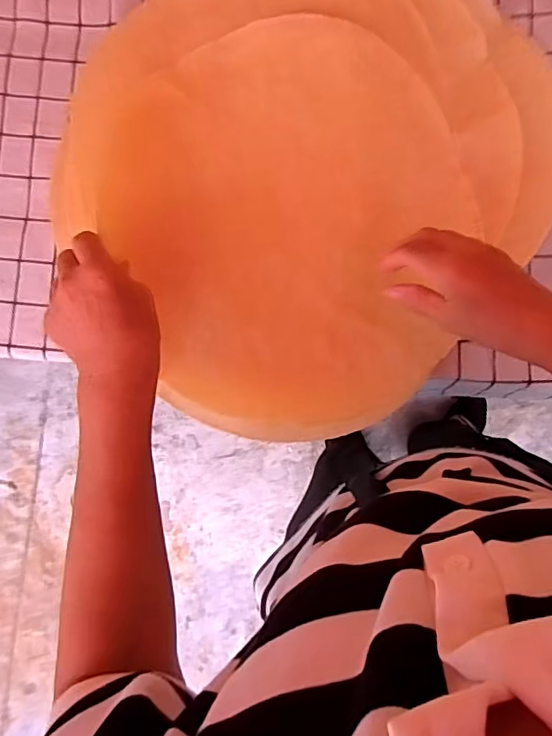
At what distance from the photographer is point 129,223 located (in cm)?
47.6

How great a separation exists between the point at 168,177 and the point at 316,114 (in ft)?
0.47

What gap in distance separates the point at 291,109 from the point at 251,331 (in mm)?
201

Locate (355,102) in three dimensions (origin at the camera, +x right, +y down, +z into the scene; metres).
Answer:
(0.072, -0.237, 0.456)

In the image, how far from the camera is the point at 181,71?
1.581 feet

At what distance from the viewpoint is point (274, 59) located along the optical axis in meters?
0.46

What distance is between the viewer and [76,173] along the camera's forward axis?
0.48 m

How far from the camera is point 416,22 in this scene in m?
0.47

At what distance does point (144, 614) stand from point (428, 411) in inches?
37.48

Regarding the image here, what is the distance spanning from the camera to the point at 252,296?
479 mm

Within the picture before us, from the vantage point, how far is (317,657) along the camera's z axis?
21.7 centimetres

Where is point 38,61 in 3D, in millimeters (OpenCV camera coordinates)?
(-237, -311, 543)

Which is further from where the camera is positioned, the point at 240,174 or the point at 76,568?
the point at 240,174

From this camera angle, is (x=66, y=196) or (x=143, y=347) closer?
(x=143, y=347)

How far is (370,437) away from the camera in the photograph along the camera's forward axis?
1.26 meters

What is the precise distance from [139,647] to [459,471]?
0.24 metres

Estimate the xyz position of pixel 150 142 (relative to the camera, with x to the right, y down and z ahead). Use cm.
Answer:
(-11.1, -20.4, 48.0)

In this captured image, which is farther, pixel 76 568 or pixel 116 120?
pixel 116 120

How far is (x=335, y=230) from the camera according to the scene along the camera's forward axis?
0.47m

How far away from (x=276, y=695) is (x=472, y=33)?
0.57 m

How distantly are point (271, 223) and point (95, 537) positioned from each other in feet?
0.95
